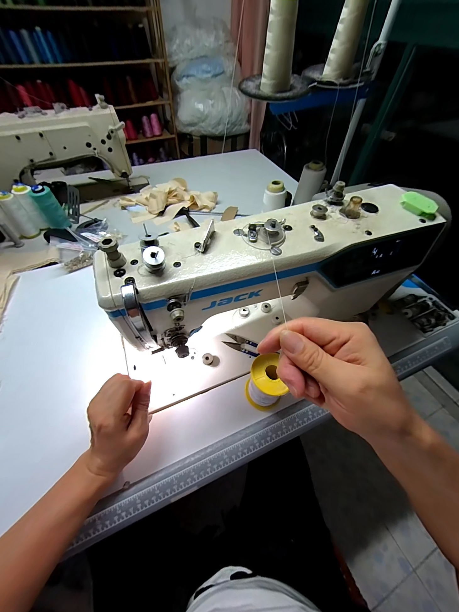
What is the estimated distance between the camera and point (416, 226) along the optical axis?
296mm

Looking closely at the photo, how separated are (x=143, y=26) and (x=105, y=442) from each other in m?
1.743

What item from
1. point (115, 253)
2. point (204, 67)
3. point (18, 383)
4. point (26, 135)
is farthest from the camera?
point (204, 67)

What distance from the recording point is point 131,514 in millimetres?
303

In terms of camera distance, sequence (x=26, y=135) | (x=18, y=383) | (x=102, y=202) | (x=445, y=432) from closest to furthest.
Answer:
(x=18, y=383) → (x=26, y=135) → (x=102, y=202) → (x=445, y=432)

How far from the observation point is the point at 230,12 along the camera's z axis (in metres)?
1.216

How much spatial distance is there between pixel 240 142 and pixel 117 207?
44.82 inches

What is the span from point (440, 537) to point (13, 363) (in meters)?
0.659

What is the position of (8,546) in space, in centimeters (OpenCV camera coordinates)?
(-23.9, 25.9, 24.1)

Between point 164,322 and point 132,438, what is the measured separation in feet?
0.493

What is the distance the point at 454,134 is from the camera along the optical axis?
162.2cm

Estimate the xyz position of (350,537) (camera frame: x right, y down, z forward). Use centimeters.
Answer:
(43.6, 83.7, 80.6)

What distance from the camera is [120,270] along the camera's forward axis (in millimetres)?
234

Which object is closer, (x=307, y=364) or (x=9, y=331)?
(x=307, y=364)

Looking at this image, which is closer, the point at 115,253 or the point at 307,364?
the point at 307,364

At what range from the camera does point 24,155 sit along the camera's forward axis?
0.572 meters

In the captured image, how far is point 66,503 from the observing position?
264 millimetres

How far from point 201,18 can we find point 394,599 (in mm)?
2640

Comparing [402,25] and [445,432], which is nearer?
[402,25]

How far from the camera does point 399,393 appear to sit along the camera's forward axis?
0.160 metres

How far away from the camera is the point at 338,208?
1.010 feet

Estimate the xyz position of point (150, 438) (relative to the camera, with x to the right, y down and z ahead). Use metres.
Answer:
(-0.122, 0.204, 0.342)

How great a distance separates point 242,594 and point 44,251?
2.564ft
